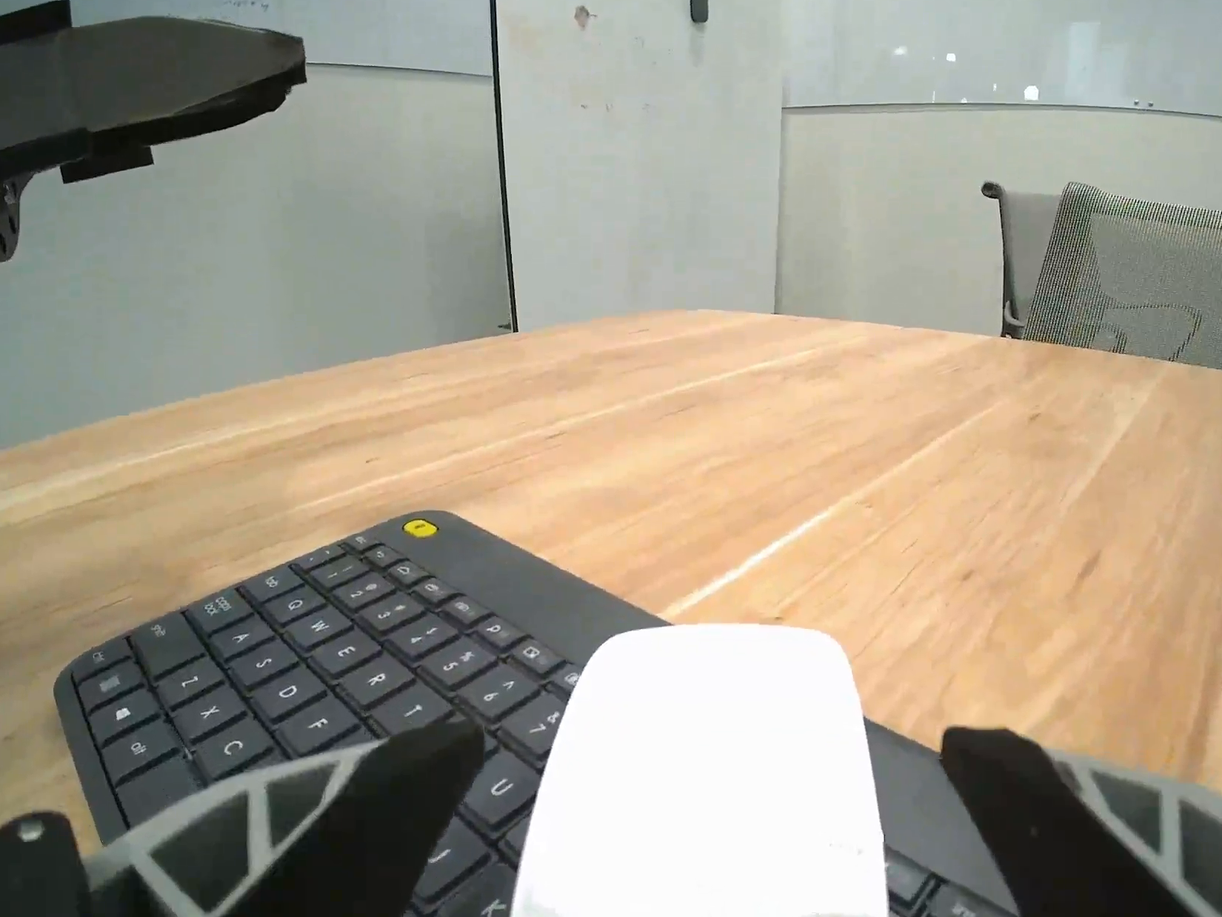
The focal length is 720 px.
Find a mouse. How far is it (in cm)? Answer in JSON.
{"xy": [703, 881], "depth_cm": 10.3}
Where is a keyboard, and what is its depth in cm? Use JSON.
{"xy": [346, 675], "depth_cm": 17.9}
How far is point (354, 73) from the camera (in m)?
1.643
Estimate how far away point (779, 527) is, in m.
0.314
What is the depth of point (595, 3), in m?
1.826
